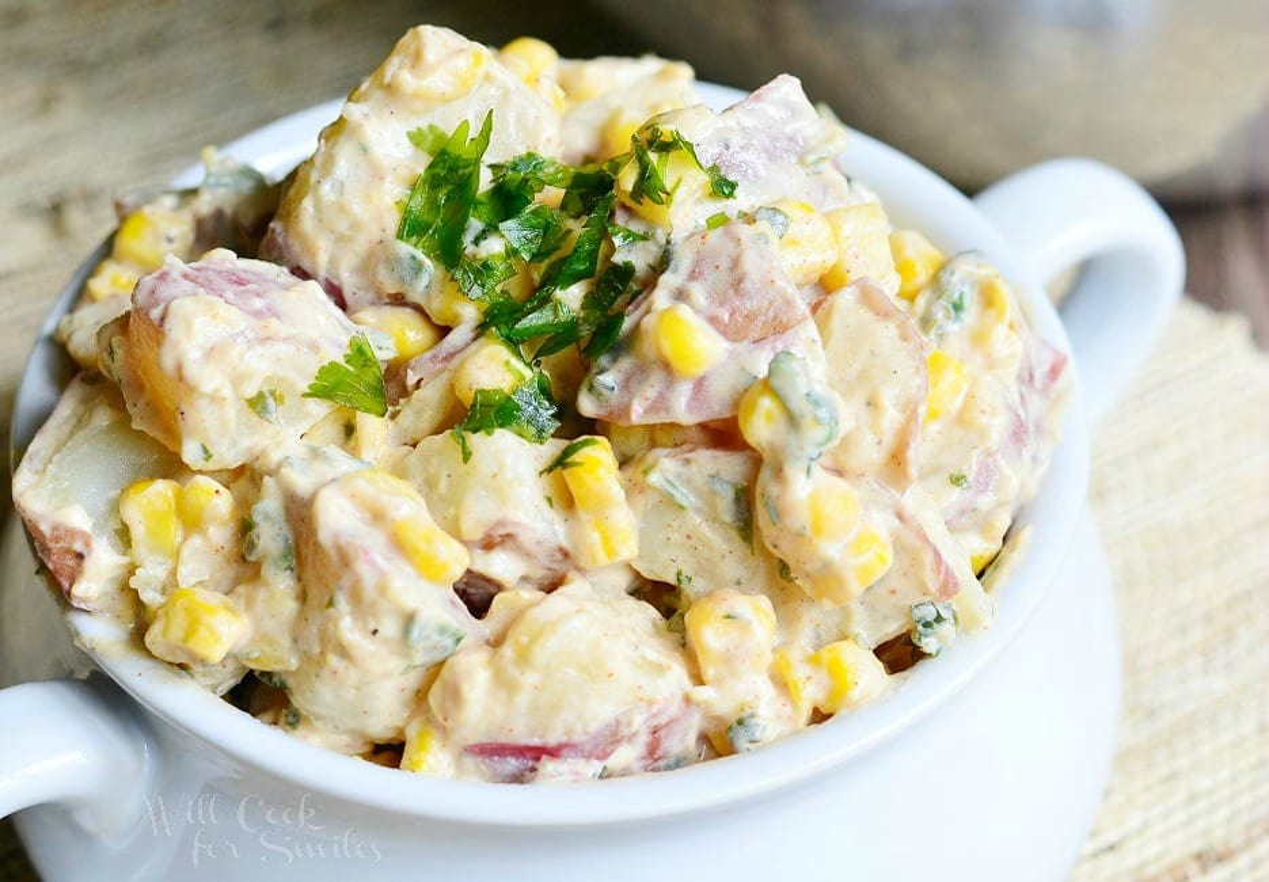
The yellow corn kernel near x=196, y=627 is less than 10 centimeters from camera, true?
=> No.
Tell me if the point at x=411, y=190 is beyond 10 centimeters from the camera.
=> Yes.
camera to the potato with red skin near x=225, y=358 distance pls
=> About 26.3 centimeters.
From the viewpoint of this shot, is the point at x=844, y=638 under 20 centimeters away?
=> No.
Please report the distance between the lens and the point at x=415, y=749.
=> About 25.5 centimeters.
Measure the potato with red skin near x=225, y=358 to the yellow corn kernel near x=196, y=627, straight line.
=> About 3.1 centimeters.
